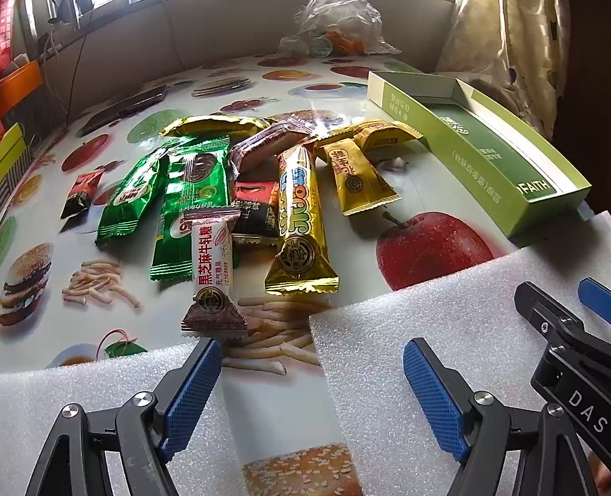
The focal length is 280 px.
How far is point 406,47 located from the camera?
594mm

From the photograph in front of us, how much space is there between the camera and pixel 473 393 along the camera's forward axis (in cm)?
6.6

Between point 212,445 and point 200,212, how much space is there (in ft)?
0.403

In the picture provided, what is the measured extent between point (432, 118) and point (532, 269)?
0.150 metres

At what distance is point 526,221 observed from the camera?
153mm

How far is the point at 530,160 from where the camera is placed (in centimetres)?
23.1

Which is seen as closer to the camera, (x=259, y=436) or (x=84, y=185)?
(x=259, y=436)

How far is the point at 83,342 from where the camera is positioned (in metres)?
0.123

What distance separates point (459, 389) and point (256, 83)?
0.424m

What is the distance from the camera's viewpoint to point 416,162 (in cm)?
21.6

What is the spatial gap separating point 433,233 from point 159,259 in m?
0.174

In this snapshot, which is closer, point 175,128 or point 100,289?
point 100,289

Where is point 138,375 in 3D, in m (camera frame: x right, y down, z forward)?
(-0.084, 0.062, 0.110)

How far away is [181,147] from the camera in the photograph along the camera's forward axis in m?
0.215

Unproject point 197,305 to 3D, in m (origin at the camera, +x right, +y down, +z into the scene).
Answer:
(-0.052, 0.027, 0.123)

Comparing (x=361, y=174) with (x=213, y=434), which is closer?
(x=213, y=434)

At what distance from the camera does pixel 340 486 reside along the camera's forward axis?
0.271ft
